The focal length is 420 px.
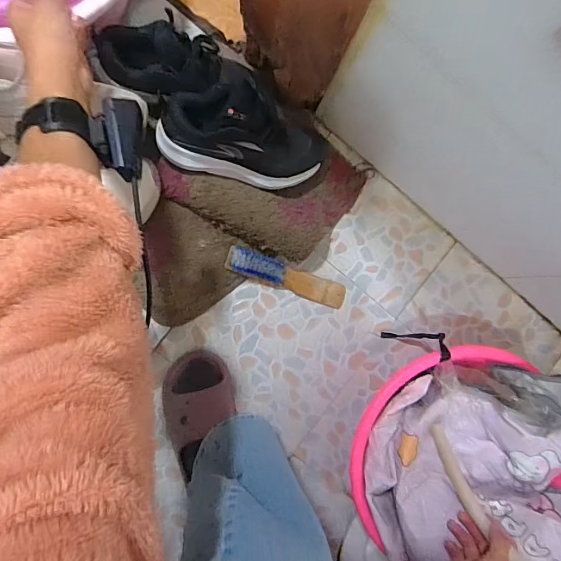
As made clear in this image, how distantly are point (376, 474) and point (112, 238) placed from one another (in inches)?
20.25

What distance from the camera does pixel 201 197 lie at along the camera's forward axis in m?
0.661

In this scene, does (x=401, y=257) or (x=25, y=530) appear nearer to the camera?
(x=25, y=530)

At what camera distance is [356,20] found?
1.457ft

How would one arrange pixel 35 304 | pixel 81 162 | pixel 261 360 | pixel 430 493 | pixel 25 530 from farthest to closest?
pixel 261 360
pixel 430 493
pixel 81 162
pixel 35 304
pixel 25 530

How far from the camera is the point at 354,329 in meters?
0.750

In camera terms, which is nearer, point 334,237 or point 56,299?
point 56,299

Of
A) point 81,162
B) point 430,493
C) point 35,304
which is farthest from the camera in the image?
point 430,493

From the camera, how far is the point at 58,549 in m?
0.182

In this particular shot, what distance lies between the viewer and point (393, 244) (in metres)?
0.763

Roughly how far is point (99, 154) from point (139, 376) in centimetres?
20.8

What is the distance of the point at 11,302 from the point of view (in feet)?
0.818

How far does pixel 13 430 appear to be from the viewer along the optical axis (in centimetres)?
21.0

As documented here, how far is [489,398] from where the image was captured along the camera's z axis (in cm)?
64.8

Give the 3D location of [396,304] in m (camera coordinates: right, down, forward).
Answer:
(0.207, 0.043, 0.762)

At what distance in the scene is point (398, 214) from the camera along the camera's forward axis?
30.04 inches

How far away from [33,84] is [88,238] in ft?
0.590

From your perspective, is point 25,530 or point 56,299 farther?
point 56,299

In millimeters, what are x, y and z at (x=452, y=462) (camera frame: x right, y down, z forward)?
(256, 271, 633)

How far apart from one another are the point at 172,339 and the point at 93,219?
43.5 cm

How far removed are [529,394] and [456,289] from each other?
212 millimetres

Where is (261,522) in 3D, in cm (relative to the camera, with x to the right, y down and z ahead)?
(-1.5, 19.8, 34.9)

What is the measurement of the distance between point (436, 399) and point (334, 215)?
1.125ft
